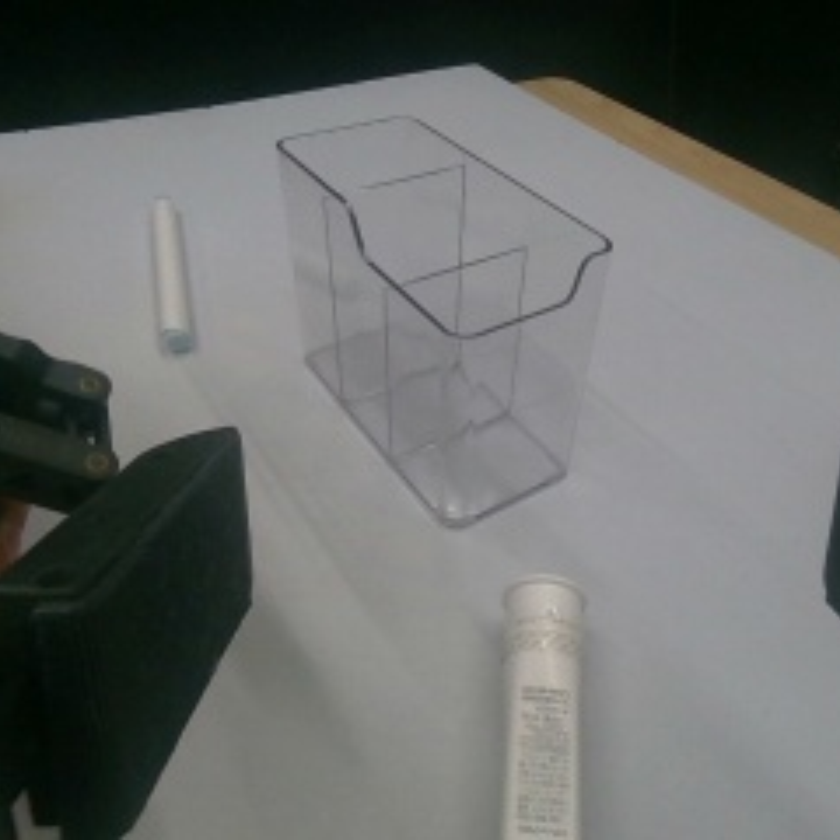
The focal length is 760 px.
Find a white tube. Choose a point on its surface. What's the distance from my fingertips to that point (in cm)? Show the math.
Where the fingertips would meet: pixel (519, 464), depth ≈ 11.2 cm
White tube: pixel (533, 698), depth ≈ 20.8 cm
Ahead = object depth − fingertip depth = 20.8 − 11.2 = 9.6 cm
Right of the fingertips ≈ 1.2 cm
Down from the fingertips ≈ 7.0 cm
Total distance = √(ahead² + right² + down²) = √(9.6² + 1.2² + 7.0²) = 11.9 cm
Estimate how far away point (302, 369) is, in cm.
34.8
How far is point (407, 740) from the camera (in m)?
0.219
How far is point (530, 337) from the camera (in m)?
0.238
